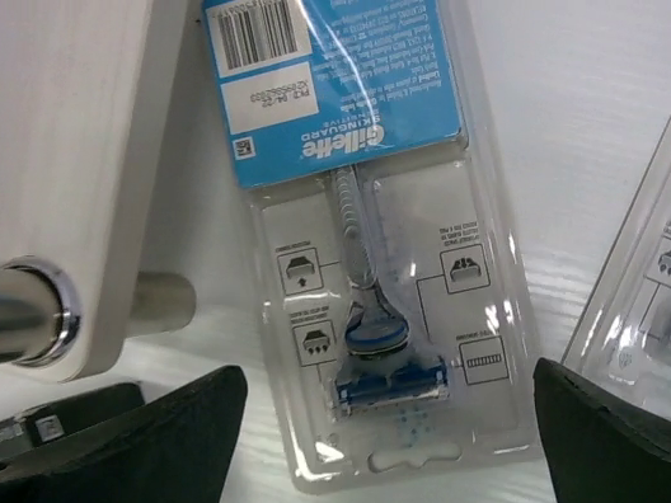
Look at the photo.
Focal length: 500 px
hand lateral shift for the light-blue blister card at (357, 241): Left 1.2 cm.
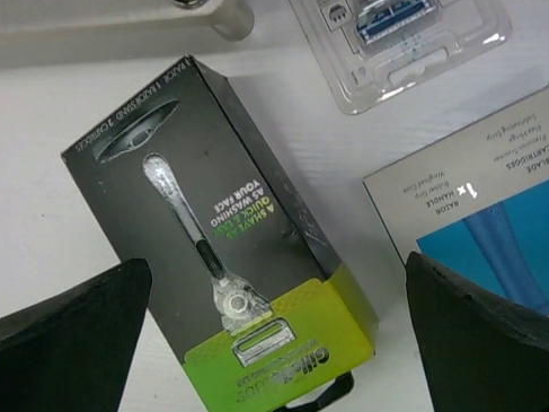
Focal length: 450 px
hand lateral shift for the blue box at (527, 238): Right 12.2 cm.
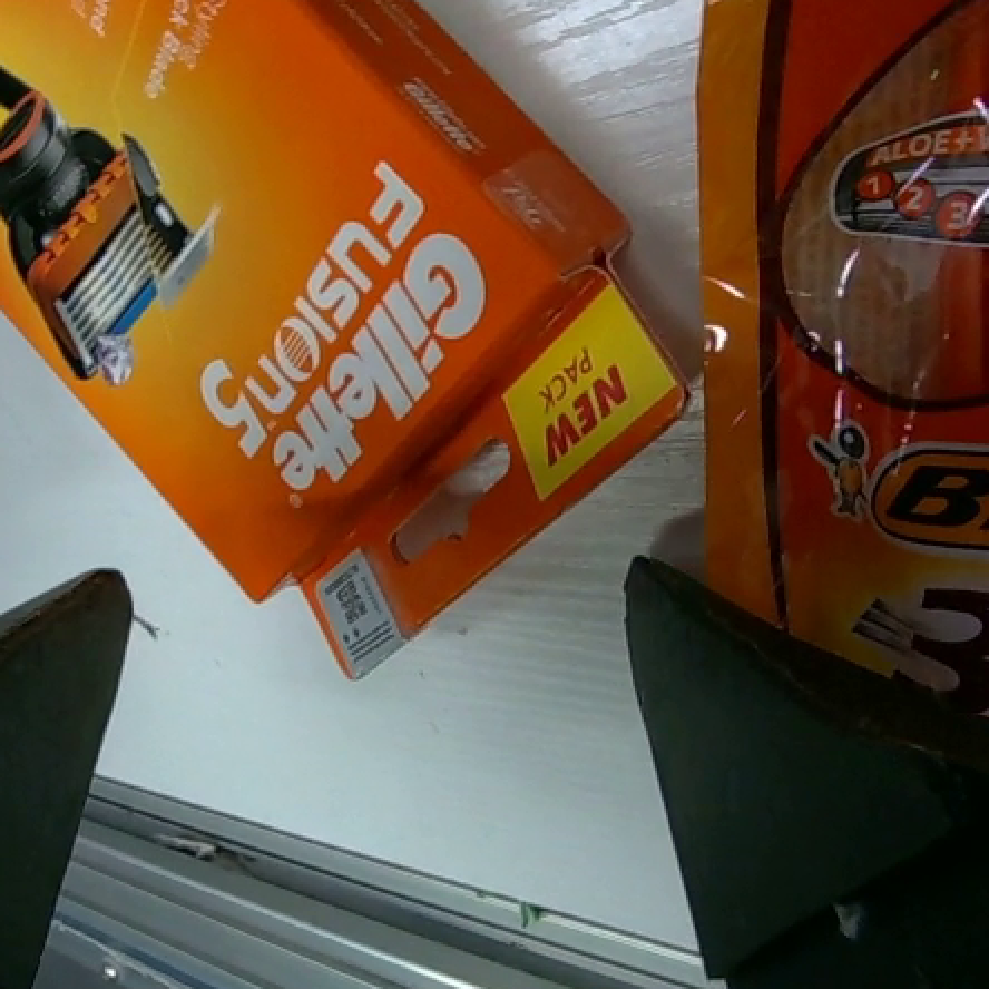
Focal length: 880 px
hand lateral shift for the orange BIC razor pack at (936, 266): Right 6.9 cm.
